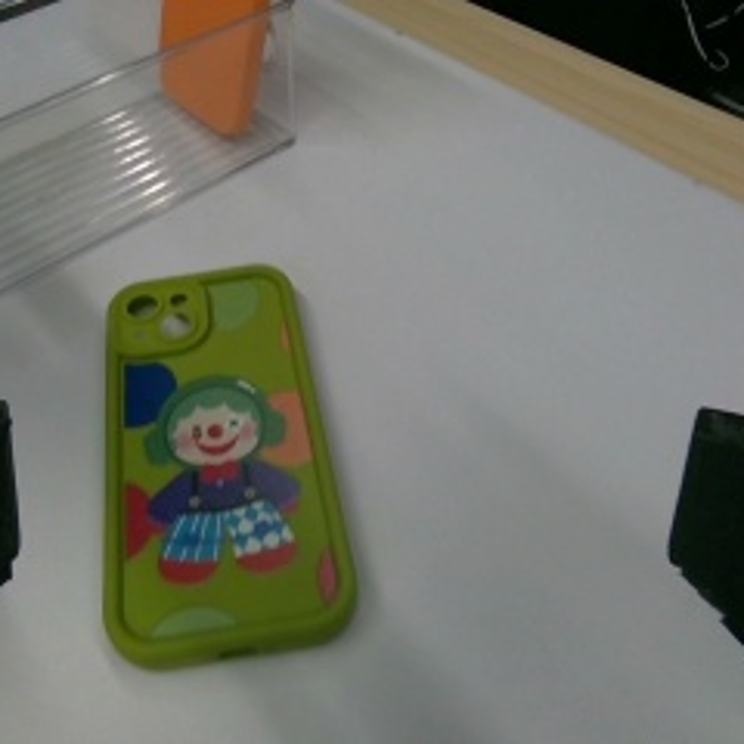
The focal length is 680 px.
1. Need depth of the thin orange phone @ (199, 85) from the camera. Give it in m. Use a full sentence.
The distance between the lens and the thin orange phone @ (199, 85) is 0.354 meters.
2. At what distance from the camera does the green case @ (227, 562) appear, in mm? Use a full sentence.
The z-distance from the camera to the green case @ (227, 562) is 204 millimeters.
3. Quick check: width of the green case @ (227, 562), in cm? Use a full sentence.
The real-world width of the green case @ (227, 562) is close to 7.4 centimeters.
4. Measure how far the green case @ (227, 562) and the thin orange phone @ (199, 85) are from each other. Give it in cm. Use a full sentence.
In the real scene, the green case @ (227, 562) and the thin orange phone @ (199, 85) are separated by 25.8 centimeters, point to point.
